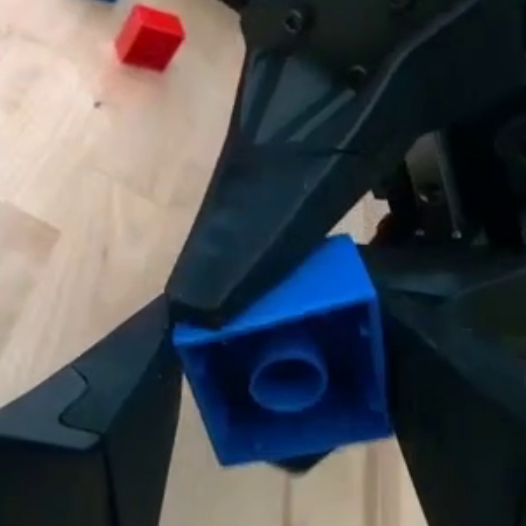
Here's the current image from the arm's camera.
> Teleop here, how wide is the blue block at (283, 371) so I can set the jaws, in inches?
It measures about 1.3 in.
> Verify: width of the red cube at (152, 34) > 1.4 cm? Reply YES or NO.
YES.
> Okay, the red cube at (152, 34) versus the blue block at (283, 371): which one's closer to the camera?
The blue block is closer to the camera.
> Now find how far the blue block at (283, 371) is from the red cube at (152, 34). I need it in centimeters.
roughly 29.4 cm
